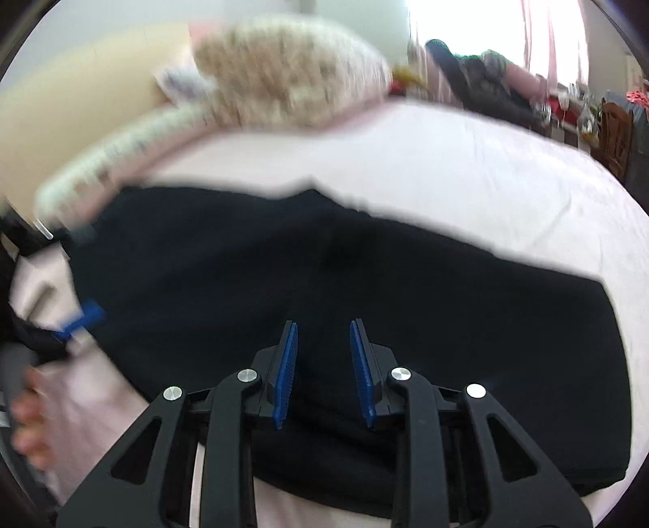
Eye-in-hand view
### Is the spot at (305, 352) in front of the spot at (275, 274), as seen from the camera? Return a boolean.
True

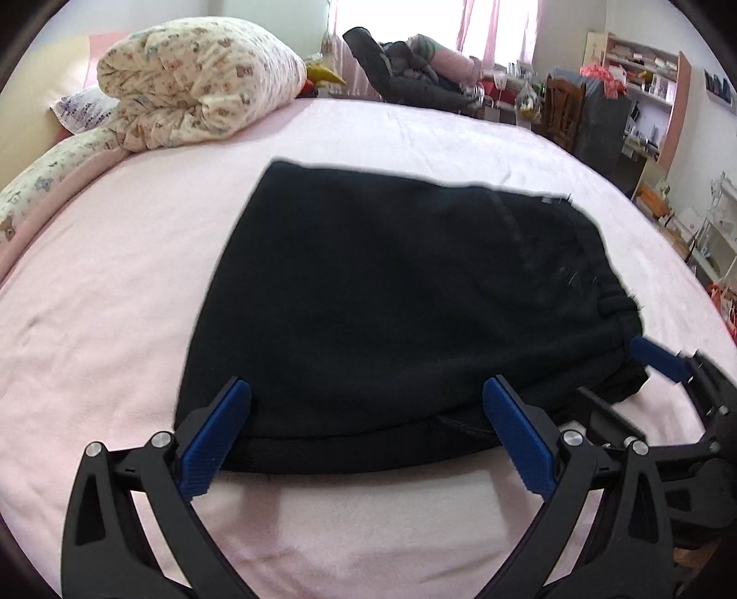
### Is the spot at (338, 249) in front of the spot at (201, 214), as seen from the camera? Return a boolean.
True

